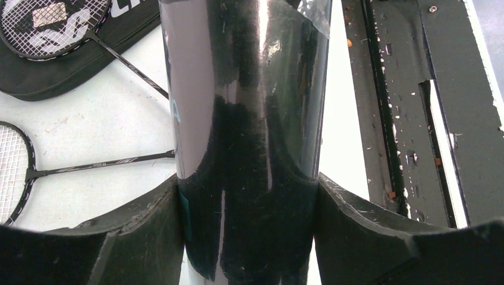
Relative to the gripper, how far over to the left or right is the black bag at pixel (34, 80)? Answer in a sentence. The sideways correction needed to align the end effector with the black bag at pixel (34, 80) is 13.4 in to the left.
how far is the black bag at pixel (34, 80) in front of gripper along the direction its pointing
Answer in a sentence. Counting only the direction the gripper points, the black bag at pixel (34, 80) is ahead of the jaw tips by 9.8 in.
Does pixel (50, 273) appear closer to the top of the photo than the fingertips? No.
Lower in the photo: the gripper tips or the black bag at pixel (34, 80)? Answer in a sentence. The gripper tips are lower in the photo.
